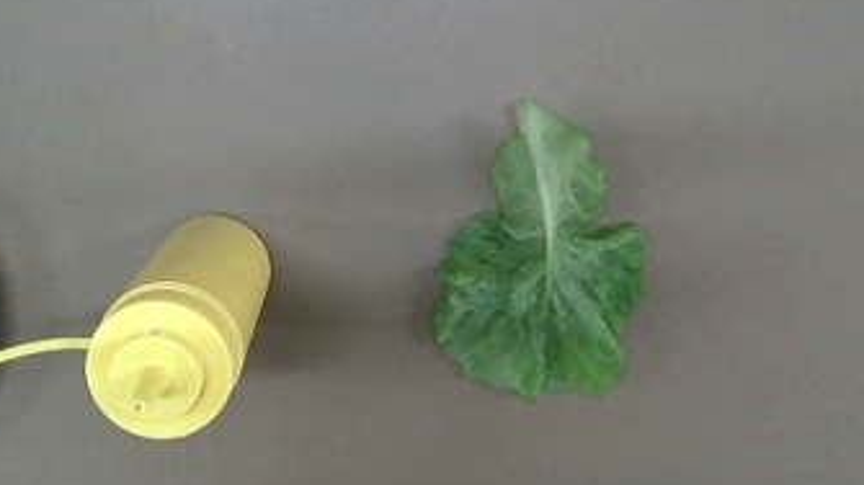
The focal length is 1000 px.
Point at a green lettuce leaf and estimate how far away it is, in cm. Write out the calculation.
Pixel: (545, 285)
Opposite edges: (498, 387), (602, 171)
Span in the image = √((602 − 498)² + (387 − 171)²) = 240 px
True span ≈ 13.8 cm
Depth = focal length × true span / span in the image = 1000 × 13.8 / 240 = 57.5 cm
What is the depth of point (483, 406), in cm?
59.0
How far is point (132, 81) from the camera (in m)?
0.554
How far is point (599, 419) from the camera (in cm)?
59.1
